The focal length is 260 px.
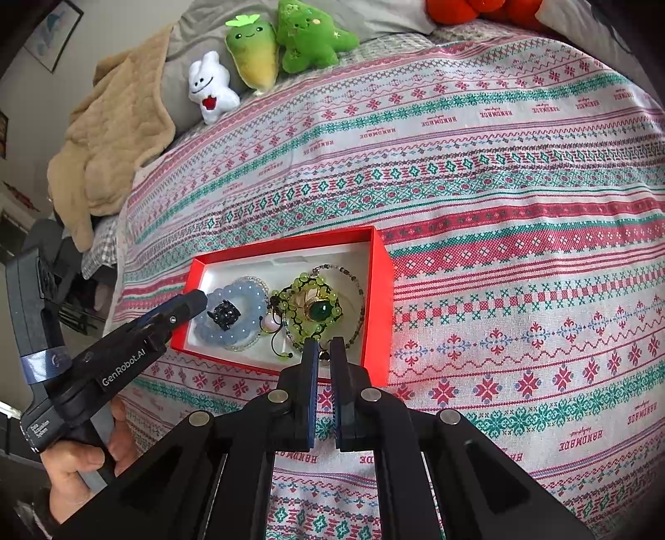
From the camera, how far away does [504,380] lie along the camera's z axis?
12.0 cm

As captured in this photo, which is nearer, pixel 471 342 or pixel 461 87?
pixel 471 342

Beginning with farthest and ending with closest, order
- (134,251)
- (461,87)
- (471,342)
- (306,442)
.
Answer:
(134,251), (461,87), (471,342), (306,442)

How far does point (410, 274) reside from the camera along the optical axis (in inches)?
7.34

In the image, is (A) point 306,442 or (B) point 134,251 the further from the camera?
(B) point 134,251

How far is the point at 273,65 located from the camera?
1.337 ft

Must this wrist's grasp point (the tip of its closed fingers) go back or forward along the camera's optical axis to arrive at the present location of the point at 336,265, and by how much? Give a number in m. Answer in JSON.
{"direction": "forward", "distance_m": 0.041}

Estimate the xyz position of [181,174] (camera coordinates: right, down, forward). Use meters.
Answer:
(-0.280, -0.207, 0.408)

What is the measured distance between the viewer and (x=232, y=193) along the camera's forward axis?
0.329m

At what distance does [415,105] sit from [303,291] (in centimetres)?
24.9

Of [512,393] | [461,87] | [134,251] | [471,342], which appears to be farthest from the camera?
[134,251]

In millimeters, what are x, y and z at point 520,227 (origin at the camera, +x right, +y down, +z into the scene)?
(146, -40, 146)

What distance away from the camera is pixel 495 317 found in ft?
0.466

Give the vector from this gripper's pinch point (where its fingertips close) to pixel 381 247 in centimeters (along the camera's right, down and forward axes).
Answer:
(3.5, -5.7, 3.1)

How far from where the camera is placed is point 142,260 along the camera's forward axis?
39.5cm

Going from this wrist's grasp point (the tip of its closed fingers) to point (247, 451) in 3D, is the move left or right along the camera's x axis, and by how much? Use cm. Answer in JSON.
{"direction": "left", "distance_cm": 2.1}

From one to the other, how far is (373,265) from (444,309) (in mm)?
65

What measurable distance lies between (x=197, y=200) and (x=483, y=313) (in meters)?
0.425

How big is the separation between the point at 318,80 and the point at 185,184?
293mm

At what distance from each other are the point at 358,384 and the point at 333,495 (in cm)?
13.7

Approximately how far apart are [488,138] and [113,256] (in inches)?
40.50

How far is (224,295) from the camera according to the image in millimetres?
206

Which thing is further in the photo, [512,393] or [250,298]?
[250,298]

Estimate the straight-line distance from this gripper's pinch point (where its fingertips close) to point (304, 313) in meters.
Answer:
0.039

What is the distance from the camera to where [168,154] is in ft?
1.434

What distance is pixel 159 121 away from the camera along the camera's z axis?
0.534 meters

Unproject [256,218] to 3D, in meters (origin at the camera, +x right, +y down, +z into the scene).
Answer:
(-0.077, -0.069, 0.271)
